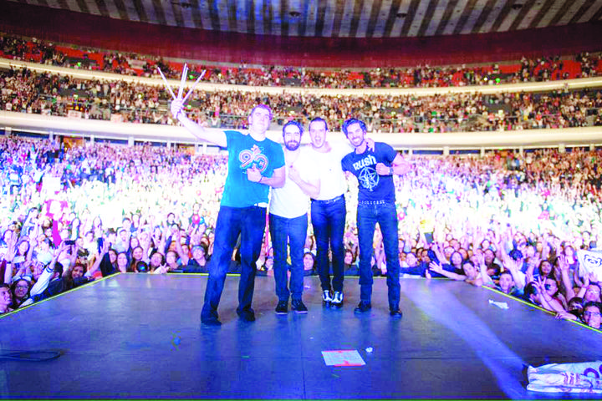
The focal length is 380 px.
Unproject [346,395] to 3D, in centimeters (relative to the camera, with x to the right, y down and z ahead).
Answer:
(20, 85, 167)

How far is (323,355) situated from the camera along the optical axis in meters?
2.11

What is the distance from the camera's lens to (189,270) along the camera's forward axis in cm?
483

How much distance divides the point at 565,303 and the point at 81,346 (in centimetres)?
420

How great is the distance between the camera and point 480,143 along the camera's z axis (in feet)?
65.4

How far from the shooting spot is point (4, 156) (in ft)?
40.9

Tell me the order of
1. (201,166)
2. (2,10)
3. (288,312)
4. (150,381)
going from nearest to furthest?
(150,381) < (288,312) < (201,166) < (2,10)

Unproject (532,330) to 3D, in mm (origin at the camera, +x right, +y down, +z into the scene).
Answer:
(1612, 906, 2658)

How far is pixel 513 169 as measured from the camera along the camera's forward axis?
17.0 meters

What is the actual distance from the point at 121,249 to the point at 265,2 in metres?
18.3

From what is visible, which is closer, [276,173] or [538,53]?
[276,173]

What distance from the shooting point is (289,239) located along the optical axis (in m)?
3.08

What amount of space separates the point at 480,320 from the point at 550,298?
1295mm

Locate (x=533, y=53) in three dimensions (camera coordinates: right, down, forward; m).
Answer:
(13.13, -8.30, 21.58)

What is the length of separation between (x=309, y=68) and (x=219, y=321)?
896 inches

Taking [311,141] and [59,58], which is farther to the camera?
[59,58]

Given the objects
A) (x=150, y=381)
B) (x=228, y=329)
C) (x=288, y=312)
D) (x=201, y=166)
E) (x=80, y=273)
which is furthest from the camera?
(x=201, y=166)

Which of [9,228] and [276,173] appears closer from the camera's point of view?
[276,173]

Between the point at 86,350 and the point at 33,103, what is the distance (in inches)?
751

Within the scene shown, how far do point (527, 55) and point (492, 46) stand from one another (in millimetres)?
1951

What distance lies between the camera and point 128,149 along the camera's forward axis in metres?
16.8

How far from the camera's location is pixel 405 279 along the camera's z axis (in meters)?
4.54

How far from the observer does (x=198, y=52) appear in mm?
22812
